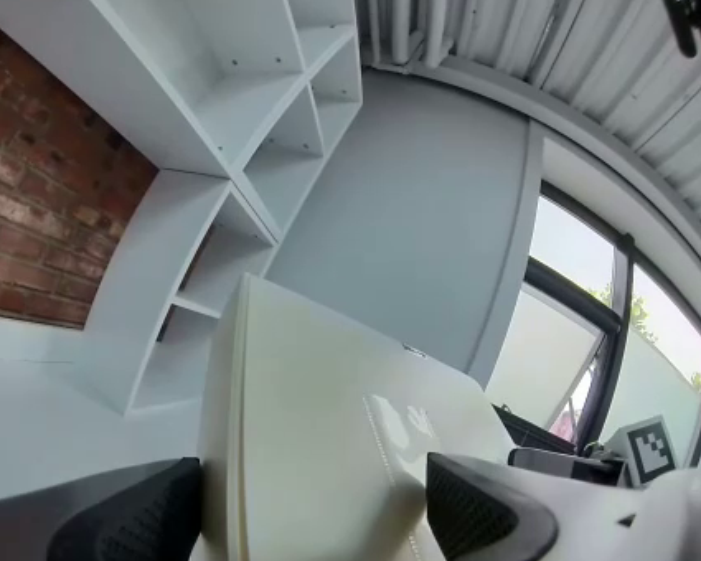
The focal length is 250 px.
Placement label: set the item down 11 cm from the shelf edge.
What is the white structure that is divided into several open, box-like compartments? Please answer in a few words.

A shelving unit

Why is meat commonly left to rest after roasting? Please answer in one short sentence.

Resting allows the meat to retain more of its juices when it is carved.

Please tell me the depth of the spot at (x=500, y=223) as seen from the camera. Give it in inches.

Around 42.1 inches.

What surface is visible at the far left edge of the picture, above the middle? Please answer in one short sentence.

It is a brick wall.

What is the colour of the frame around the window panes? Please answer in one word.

Black

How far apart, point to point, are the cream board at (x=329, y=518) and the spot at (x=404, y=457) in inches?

Straight line: 2.1 inches.

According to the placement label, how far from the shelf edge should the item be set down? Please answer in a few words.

11 cm

